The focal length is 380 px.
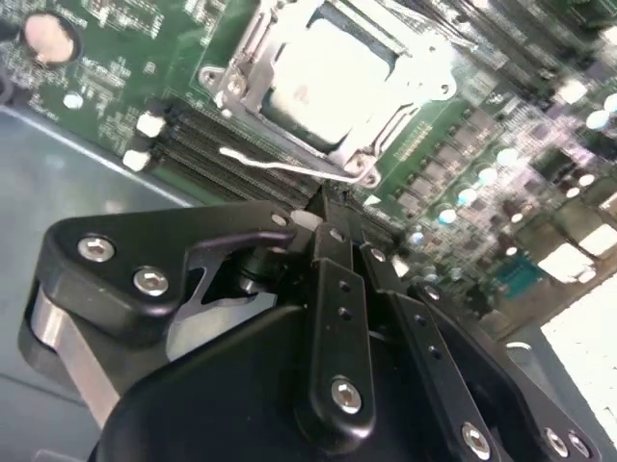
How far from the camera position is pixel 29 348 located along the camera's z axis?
0.076 metres

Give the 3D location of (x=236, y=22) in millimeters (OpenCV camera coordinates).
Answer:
(-30, -90, 164)

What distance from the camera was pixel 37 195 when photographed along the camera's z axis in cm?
20.6

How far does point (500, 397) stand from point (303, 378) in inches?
2.12

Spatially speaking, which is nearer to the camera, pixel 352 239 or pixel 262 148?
pixel 352 239

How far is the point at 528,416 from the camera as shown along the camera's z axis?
8.1 cm

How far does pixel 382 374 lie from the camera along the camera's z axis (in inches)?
3.14

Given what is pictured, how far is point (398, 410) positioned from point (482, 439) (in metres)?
0.015

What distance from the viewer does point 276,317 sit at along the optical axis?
82 millimetres

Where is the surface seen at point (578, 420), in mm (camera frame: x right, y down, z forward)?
(121, 85, 168)

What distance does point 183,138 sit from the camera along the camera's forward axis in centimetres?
19.1

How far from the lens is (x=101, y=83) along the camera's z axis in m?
0.180

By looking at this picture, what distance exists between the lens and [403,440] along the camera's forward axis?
6.7 cm

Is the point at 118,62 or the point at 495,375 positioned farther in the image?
the point at 118,62

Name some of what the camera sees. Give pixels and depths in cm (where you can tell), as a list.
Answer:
- cpu cover [425,73]: 17.0 cm
- thin wire locking lever [270,166]

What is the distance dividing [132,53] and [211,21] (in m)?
0.040

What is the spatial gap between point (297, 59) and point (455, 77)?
72 millimetres

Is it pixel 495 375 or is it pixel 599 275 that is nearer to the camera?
pixel 495 375
